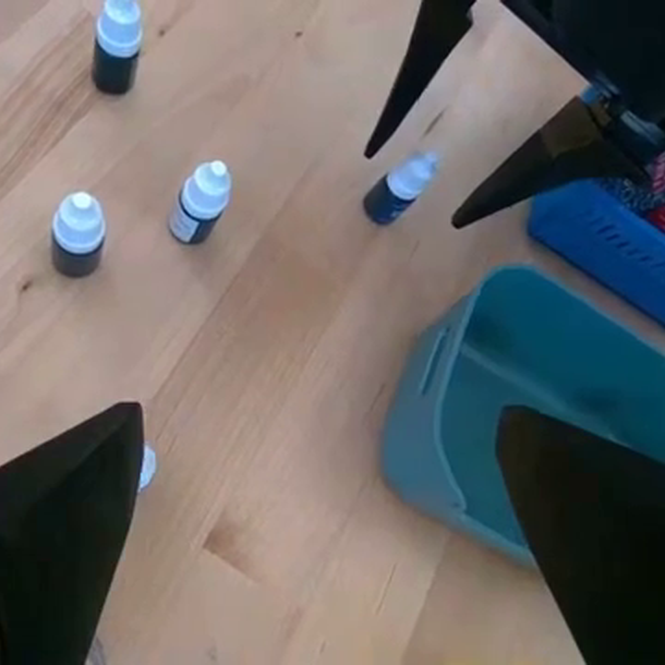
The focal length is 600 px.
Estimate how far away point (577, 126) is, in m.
0.243
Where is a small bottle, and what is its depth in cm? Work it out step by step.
Pixel: (390, 196)
Opposite edges: (369, 218), (433, 154)
Apparent size = sqrt((433 - 369)^2 + (218 - 154)^2) = 91 px
True size ≈ 4.3 cm
Depth = focal length * true size / apparent size = 600 * 4.3 / 91 = 28.4 cm
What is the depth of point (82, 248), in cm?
21.4
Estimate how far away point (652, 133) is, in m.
0.230
